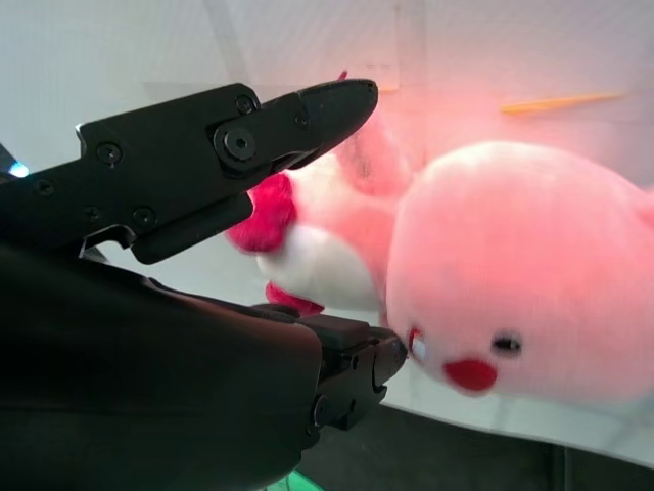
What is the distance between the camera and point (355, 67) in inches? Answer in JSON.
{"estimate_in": 7.1}
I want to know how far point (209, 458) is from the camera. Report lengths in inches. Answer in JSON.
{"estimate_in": 2.7}
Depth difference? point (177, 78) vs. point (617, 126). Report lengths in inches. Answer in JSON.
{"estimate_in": 2.1}
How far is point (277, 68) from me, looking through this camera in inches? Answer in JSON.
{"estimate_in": 7.6}
